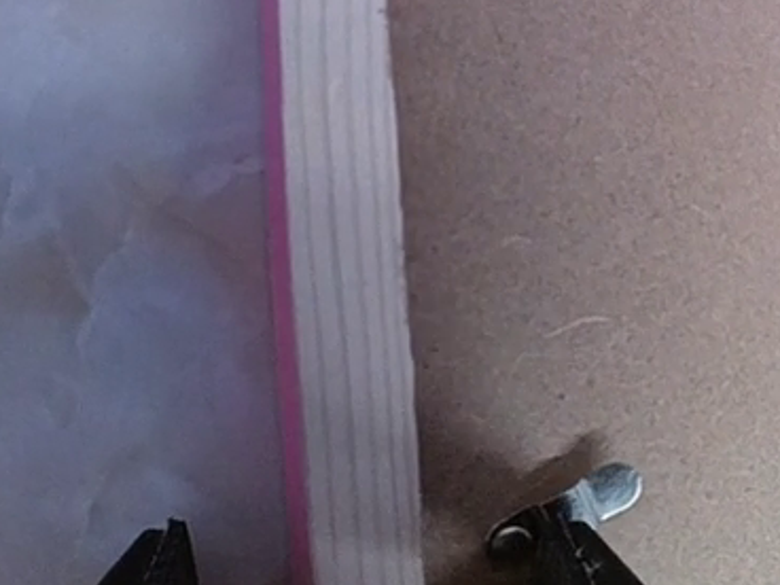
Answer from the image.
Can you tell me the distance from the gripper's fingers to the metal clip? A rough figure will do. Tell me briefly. Approximately 4 centimeters.
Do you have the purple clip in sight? nope
